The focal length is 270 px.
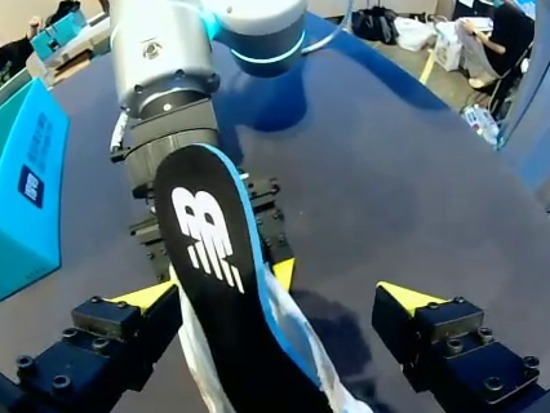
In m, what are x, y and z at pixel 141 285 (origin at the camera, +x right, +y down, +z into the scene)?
(-0.152, 0.093, 0.277)

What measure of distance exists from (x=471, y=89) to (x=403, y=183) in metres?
1.907

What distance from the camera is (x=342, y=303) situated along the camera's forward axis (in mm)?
249

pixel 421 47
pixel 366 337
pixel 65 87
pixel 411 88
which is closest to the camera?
pixel 366 337

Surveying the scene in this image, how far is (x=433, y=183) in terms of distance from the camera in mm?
299

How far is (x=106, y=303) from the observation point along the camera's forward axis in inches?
2.94

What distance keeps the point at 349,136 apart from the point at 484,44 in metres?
1.719

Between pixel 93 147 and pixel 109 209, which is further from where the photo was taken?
pixel 93 147

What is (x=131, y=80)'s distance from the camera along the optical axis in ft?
0.580

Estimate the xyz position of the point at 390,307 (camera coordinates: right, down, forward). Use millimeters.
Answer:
(42, 38, 89)

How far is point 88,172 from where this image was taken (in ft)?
1.229

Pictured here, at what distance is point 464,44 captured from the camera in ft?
4.409

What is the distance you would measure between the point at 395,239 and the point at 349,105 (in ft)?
0.705

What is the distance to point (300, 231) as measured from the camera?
291 mm

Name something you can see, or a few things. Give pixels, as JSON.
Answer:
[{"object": "insole", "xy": [211, 294]}]

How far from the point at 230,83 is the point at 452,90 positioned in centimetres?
177.2

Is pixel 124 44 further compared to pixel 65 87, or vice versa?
pixel 65 87

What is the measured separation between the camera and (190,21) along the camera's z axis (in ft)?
0.621
